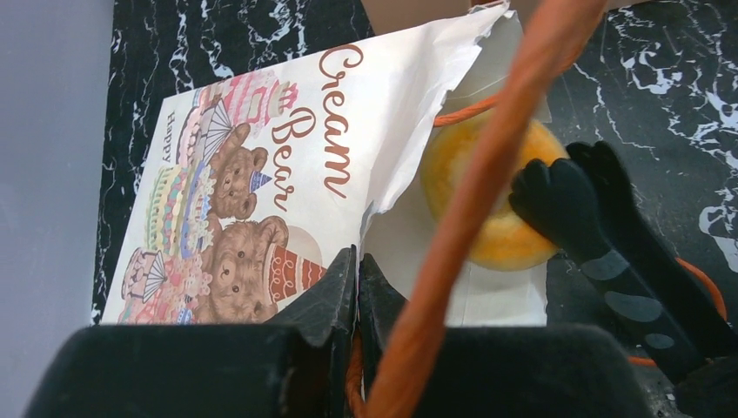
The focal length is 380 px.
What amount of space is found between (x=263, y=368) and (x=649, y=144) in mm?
343

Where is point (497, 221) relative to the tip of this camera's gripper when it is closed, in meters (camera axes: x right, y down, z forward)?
(0.078, -0.014, 0.063)

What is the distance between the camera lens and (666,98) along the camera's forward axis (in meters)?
0.285

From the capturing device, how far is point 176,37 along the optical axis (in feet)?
1.546

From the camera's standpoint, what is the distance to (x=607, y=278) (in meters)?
0.179

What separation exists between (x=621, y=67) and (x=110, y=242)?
1.742 ft

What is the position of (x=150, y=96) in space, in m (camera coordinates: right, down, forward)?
(-0.261, -0.143, 0.458)

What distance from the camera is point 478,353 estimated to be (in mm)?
32

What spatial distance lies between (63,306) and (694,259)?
23.17 inches

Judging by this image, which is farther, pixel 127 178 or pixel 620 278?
pixel 127 178

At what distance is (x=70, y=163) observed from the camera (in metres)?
0.452

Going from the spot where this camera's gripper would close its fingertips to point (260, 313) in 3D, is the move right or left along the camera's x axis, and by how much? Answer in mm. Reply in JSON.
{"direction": "left", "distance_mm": 50}

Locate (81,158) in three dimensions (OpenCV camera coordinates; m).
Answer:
(-0.349, -0.067, 0.462)

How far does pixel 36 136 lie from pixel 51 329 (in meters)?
0.219

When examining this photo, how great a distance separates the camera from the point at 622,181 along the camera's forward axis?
180mm

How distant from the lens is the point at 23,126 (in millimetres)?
415

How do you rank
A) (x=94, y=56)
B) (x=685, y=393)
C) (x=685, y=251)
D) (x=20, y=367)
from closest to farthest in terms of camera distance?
(x=685, y=393), (x=685, y=251), (x=20, y=367), (x=94, y=56)

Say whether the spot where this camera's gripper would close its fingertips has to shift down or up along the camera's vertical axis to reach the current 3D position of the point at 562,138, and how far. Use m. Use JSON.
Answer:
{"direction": "up", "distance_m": 0.078}

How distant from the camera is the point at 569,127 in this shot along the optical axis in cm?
30.2

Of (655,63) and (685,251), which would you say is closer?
(685,251)

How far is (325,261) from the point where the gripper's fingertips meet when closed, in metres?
0.031

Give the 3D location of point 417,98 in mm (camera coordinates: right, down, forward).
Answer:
(24, -49, 161)

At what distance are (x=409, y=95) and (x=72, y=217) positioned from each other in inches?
17.91

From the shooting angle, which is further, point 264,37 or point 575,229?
point 264,37

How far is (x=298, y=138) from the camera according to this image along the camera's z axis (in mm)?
206

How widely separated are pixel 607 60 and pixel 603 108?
0.142 ft

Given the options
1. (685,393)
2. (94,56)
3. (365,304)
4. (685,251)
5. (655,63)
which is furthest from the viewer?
(94,56)
